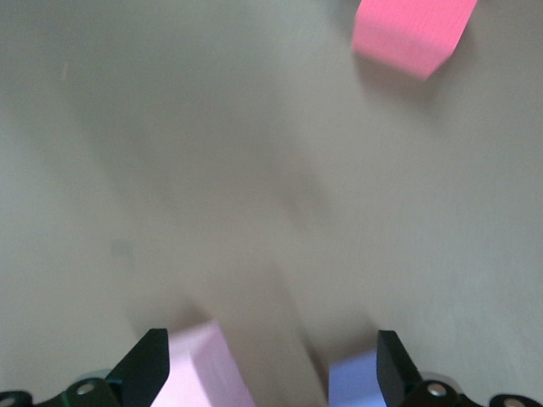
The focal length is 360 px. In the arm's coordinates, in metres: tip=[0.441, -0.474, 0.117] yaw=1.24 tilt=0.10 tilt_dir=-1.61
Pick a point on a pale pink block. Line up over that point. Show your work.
Pale pink block: pixel (411, 32)
Going straight down, the gripper lands at: (297, 274)
Gap right in the image ≈ 0.072 m
Gap up in the image ≈ 0.159 m
Image right, in the arm's axes = (cos(yaw), sin(yaw)) = (cos(1.24), sin(1.24)) = (0.325, 0.946)
Image up, in the arm's axes = (-sin(yaw), cos(yaw)) = (-0.946, 0.325)
Move = gap right × image right + gap up × image up = 0.072 × (0.325, 0.946) + 0.159 × (-0.946, 0.325) = (-0.127, 0.120) m
Target = tip + move = (0.441, -0.474) + (-0.127, 0.120) = (0.314, -0.354) m
Distance to move = √((-0.127)² + 0.120²) = 0.175 m
Lined up to begin with (within 0.02 m)? 0.175 ≥ 0.02, so no
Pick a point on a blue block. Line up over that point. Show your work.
Blue block: pixel (356, 399)
Going straight down, the gripper lands at: (297, 274)
Gap right in the image ≈ 0.043 m
Gap up in the image ≈ -0.071 m
Image right, in the arm's axes = (cos(yaw), sin(yaw)) = (cos(1.24), sin(1.24)) = (0.325, 0.946)
Image up, in the arm's axes = (-sin(yaw), cos(yaw)) = (-0.946, 0.325)
Move = gap right × image right + gap up × image up = 0.043 × (0.325, 0.946) + (-0.071) × (-0.946, 0.325) = (0.081, 0.018) m
Target = tip + move = (0.441, -0.474) + (0.081, 0.018) = (0.522, -0.456) m
Distance to move = √(0.081² + 0.018²) = 0.083 m
Lined up to begin with (within 0.02 m)? 0.083 ≥ 0.02, so no
